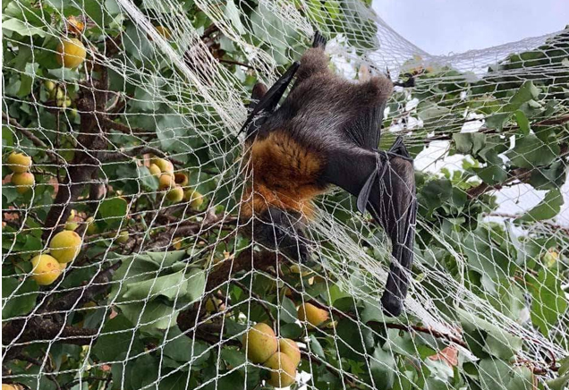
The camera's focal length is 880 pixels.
<question>what is distance of the bat to the camera</question>
<answer>Depth: 104.4 centimetres.</answer>
<question>How far is the green leaf at (168,287) from me, looking through this camera?</question>
<answer>Somewhere near 91.6 centimetres.</answer>
<question>I'm trying to figure out if pixel (210,136) or the yellow fruit at (259,343) is closer to the camera. Which?</question>
<answer>The yellow fruit at (259,343) sits closer.</answer>
<question>Estimate how far from the lens pixel (479,330) is.</question>
<answer>Around 96.1 centimetres.</answer>
<question>Would you say pixel (347,321) sits under 200 centimetres away from the camera? Reply YES or NO.</question>
<answer>YES</answer>
<question>Could you estimate how far pixel (473,250) is from the camera?</question>
<answer>Close to 110.4 centimetres.</answer>
<question>Any idea how far the yellow fruit at (259,343) is from the bat at (326,161)?</question>
<answer>I get 22.8 centimetres.</answer>
<question>What's the spatial distance between the green leaf at (168,287) and pixel (210,136)?</question>
<answer>It's about 31.6 centimetres.</answer>
